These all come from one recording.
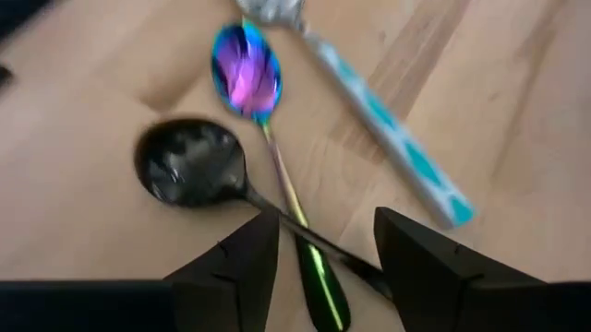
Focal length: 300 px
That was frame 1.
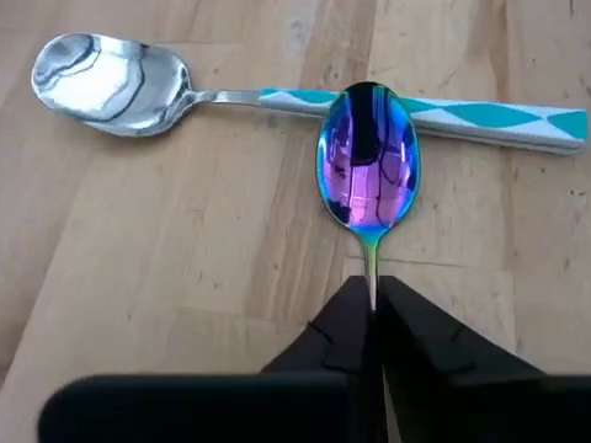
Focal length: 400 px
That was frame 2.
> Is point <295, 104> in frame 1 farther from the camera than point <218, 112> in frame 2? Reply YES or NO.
YES
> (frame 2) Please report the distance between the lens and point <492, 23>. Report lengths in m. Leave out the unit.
0.093
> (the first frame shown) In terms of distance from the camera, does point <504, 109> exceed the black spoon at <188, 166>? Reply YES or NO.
YES
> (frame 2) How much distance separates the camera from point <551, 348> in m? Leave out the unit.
0.072
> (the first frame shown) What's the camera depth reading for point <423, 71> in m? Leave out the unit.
0.150
